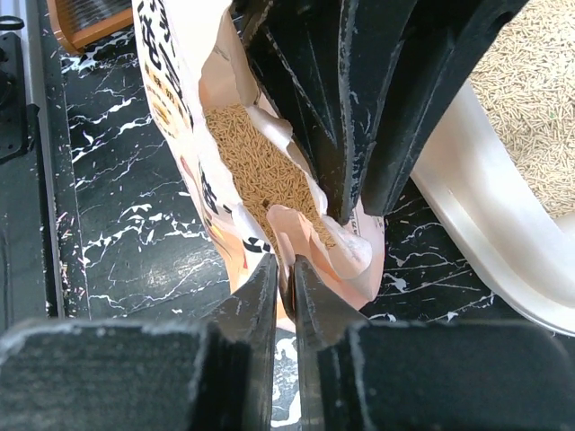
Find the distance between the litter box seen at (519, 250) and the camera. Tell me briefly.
19.9 cm, roughly.
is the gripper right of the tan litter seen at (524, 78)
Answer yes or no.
no
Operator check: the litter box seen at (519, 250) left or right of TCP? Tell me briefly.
That's right.
